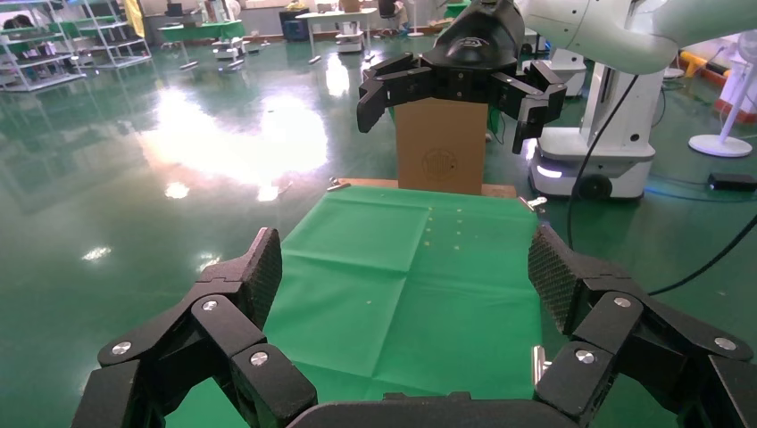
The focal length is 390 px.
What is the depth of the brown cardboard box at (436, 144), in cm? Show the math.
True size ≈ 33.7 cm
Edges: (396, 141), (484, 148)
Apparent size = sqrt((484 - 396)^2 + (148 - 141)^2) = 88 px
Distance = focal length * true size / apparent size = 390 * 33.7 / 88 = 149.4 cm
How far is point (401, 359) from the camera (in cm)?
64.0
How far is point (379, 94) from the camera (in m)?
0.271
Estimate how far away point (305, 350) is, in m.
0.651
